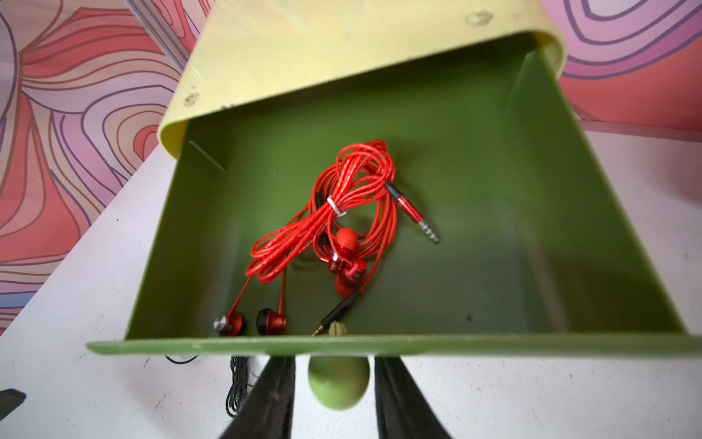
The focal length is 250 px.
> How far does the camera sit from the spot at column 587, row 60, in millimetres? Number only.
278
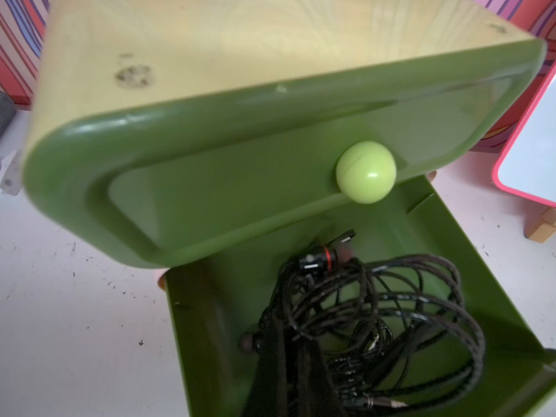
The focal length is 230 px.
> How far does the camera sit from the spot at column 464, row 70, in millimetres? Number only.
80
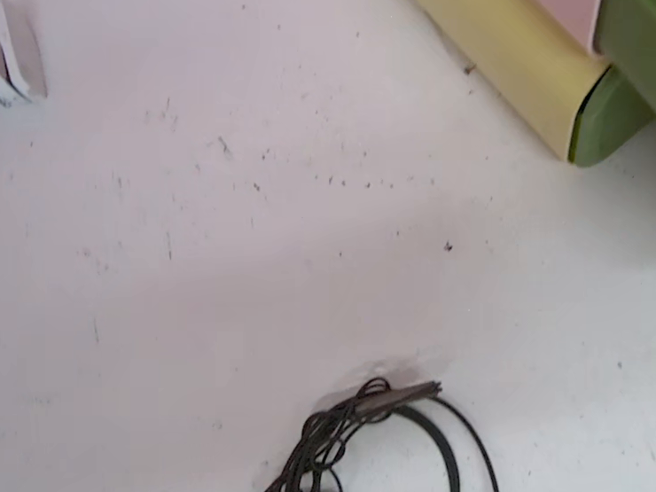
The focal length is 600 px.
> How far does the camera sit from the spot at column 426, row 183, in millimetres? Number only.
299
